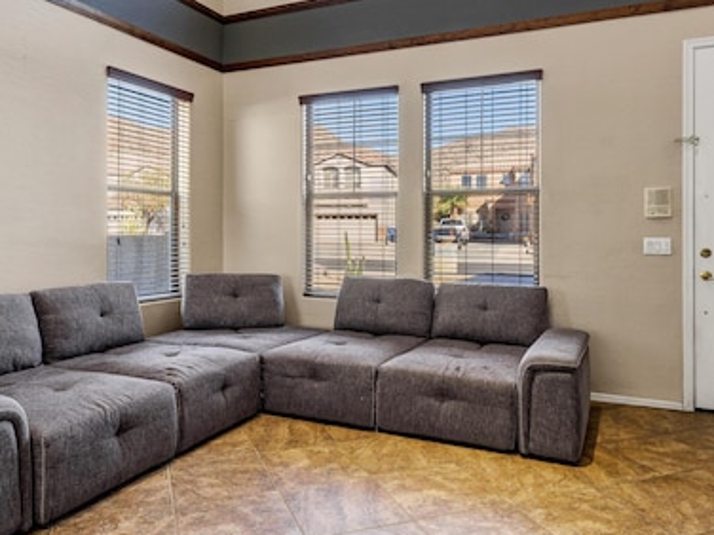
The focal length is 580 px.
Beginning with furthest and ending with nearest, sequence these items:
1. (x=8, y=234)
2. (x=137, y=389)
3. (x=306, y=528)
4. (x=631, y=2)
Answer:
(x=631, y=2) > (x=8, y=234) > (x=137, y=389) > (x=306, y=528)

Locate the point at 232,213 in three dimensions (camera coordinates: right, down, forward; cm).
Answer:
(-113, -49, 513)

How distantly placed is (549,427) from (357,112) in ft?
9.42

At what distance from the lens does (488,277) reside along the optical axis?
14.4 feet

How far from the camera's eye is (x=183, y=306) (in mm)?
4474

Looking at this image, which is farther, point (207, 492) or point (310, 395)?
point (310, 395)

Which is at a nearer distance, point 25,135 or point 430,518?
point 430,518

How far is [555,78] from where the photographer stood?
13.3ft

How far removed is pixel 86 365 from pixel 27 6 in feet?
7.09

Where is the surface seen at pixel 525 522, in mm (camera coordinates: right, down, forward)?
(670, 1024, 2385)

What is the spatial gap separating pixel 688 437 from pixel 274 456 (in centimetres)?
234

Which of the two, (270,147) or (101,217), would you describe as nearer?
(101,217)

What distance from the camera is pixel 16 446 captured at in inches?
83.8

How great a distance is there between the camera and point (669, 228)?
3.85 metres

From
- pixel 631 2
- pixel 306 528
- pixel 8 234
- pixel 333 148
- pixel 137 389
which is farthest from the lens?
pixel 333 148

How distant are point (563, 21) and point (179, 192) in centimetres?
316

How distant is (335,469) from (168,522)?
87cm

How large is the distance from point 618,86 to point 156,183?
3.42 metres

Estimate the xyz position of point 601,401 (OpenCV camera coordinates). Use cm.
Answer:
(166, 91, 406)

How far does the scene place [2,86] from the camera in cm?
320

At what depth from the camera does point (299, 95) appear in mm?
4834

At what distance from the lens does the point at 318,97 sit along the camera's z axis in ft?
15.7

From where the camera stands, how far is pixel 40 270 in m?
3.48
